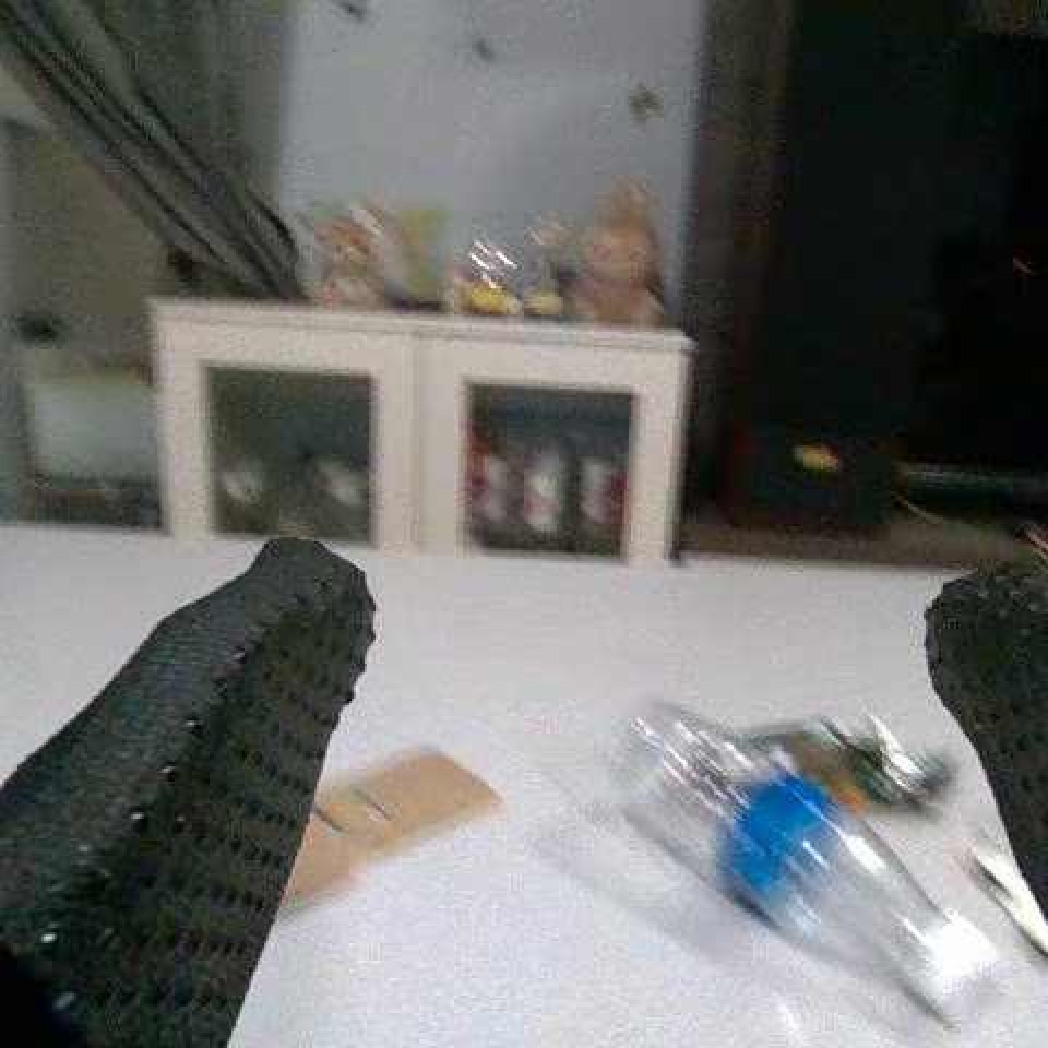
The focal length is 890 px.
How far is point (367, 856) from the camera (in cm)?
34.3
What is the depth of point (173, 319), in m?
1.096
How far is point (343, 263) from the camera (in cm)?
130.0
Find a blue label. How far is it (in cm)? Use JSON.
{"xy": [784, 813], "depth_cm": 31.7}
